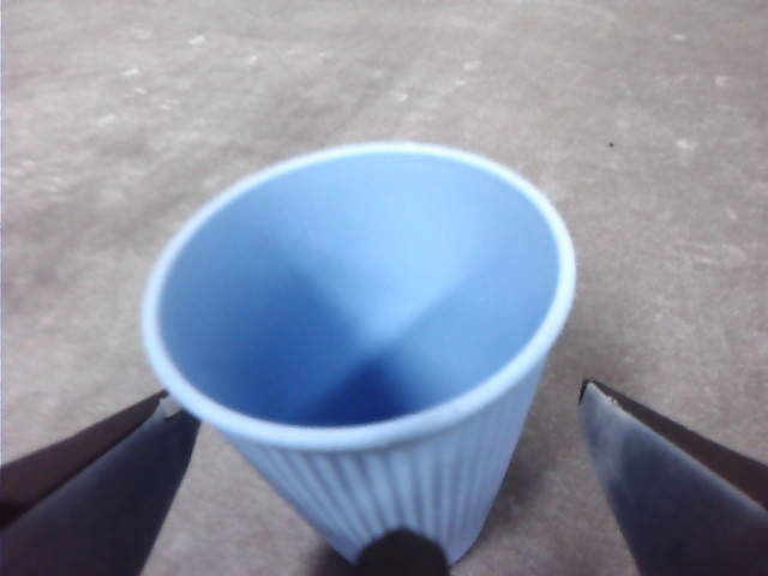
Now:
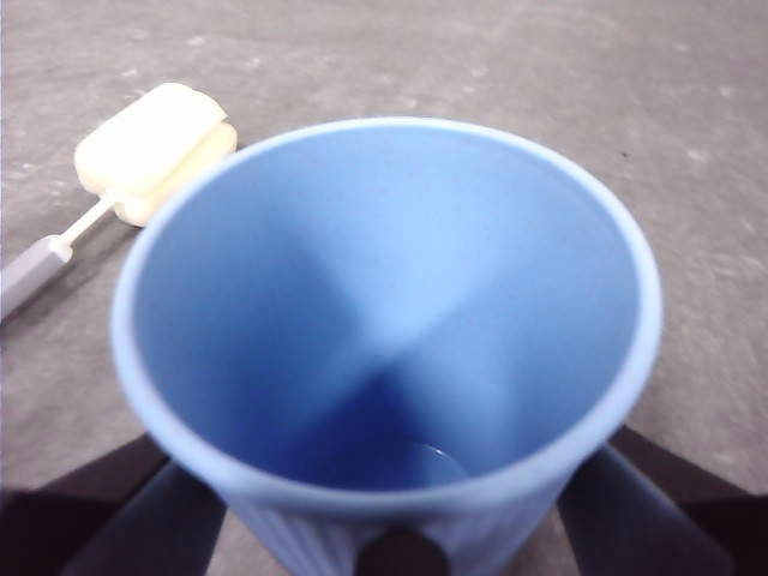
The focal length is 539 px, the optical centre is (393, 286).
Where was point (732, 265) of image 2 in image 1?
[712, 254]
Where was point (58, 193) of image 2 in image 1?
[54, 189]
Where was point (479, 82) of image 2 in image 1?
[471, 75]
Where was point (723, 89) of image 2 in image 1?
[717, 78]
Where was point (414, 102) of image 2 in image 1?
[405, 96]
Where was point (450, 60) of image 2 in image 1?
[444, 54]
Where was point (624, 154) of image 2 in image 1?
[611, 144]
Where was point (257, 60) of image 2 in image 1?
[254, 57]
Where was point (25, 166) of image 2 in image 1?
[25, 163]
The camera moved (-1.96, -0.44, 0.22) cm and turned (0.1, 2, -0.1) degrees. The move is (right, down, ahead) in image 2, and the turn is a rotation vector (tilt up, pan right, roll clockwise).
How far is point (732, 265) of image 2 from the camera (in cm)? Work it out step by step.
Match in image 1: (712, 254)
Lens distortion: small
With the camera's turn undone = (712, 254) rotated by (-0.1, -2, 0.1) degrees = (687, 256)
Disparity in x = 687 - 732 = -45 px
Pixels from centre = 687 - 393 = 294 px
Depth = (focal length · move right - pixels from centre · move ahead) / disparity = (539 · (-1.96) - 294 · 0.22) / (-45) = (-1056.44 - 64.68) / (-45) = -1121.12 / (-45) = 24.9 cm
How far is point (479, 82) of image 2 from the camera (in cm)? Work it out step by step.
Match in image 1: (471, 75)
Lens distortion: small
With the camera's turn undone = (471, 75) rotated by (-0.1, -2, 0.1) degrees = (452, 77)
Disparity in x = 452 - 479 = -27 px
Pixels from centre = 452 - 393 = 59 px
Depth = (focal length · move right - pixels from centre · move ahead) / disparity = (539 · (-1.96) - 59 · 0.22) / (-27) = (-1056.44 - 12.98) / (-27) = -1069.42 / (-27) = 39.6 cm
